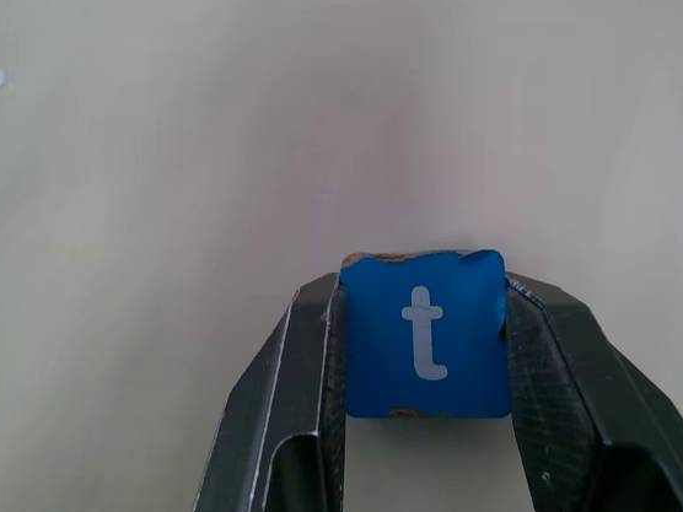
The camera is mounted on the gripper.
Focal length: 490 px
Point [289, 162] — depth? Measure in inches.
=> 4.6 inches from the camera.
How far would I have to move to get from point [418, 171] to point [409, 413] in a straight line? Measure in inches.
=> That's roughly 2.2 inches.
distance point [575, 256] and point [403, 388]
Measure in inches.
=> The distance is about 1.9 inches.
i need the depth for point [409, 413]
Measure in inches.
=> I'd estimate 3.6 inches.
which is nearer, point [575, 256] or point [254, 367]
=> Point [254, 367] is nearer.
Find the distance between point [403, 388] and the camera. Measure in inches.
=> It's 3.6 inches away.
